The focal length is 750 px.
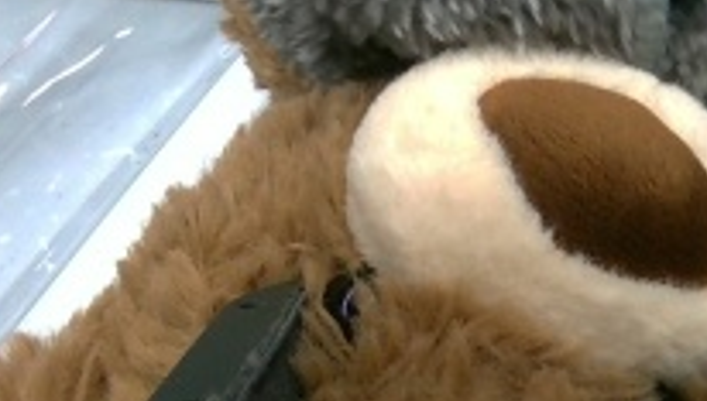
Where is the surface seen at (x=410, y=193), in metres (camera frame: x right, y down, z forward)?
(0.007, -0.001, 0.089)

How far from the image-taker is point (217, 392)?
2.78 inches

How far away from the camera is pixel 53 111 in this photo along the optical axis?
32.1 cm

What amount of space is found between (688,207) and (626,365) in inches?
0.78

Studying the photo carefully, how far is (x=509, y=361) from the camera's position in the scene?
0.266ft

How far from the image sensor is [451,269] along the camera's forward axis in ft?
0.281

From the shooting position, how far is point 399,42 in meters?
0.132

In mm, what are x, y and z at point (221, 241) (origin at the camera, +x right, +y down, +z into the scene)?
(-18, 6, 105)

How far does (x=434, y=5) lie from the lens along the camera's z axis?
12.9cm

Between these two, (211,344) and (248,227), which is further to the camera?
(248,227)

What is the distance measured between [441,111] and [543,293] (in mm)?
26

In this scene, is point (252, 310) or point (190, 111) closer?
point (252, 310)

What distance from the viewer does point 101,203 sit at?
0.278 metres

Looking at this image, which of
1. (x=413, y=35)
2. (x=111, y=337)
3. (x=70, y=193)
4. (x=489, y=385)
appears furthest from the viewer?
(x=70, y=193)

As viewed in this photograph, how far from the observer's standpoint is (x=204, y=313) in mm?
100

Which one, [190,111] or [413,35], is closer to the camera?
[413,35]

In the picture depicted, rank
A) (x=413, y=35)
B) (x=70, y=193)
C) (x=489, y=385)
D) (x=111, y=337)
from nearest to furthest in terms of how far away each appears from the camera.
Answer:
(x=489, y=385)
(x=111, y=337)
(x=413, y=35)
(x=70, y=193)

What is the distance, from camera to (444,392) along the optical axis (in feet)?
0.264

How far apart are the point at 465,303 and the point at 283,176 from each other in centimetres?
3.6

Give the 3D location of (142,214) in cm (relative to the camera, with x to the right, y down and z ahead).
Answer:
(-7.1, 0.6, 27.0)

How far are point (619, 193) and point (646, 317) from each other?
15 millimetres

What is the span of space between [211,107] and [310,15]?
174 mm
